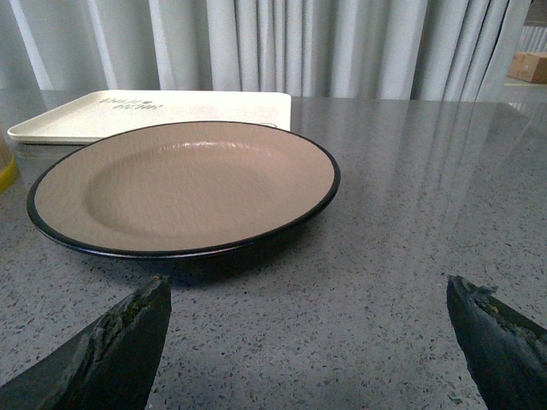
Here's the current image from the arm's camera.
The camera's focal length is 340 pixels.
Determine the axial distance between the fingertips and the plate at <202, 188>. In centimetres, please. ~19.4 centimetres
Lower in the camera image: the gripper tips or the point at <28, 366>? The point at <28, 366>
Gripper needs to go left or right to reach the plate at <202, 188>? Left
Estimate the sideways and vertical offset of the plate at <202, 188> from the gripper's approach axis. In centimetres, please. Left 7.2 centimetres, down 6.5 centimetres
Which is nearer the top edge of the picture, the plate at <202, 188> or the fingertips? The plate at <202, 188>
